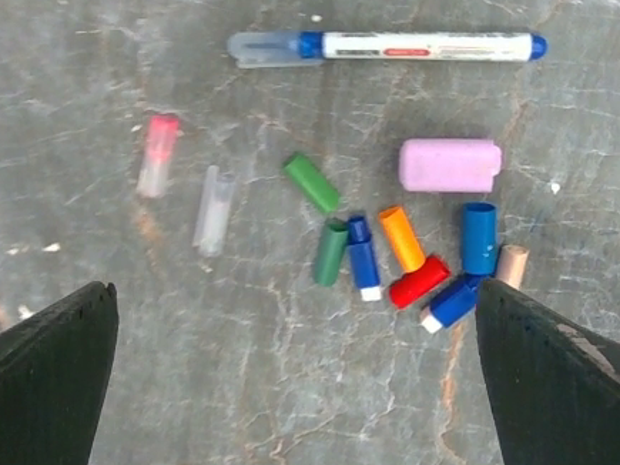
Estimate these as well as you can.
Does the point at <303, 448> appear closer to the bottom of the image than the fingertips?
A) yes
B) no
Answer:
A
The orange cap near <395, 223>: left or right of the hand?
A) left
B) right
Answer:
B
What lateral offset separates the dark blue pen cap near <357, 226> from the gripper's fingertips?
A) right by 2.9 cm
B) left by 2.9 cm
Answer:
A
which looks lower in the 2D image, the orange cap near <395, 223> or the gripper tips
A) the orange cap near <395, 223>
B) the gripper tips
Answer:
B
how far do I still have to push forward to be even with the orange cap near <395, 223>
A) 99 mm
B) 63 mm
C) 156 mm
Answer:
A
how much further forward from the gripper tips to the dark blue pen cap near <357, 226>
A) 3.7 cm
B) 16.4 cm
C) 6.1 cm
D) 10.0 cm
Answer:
D
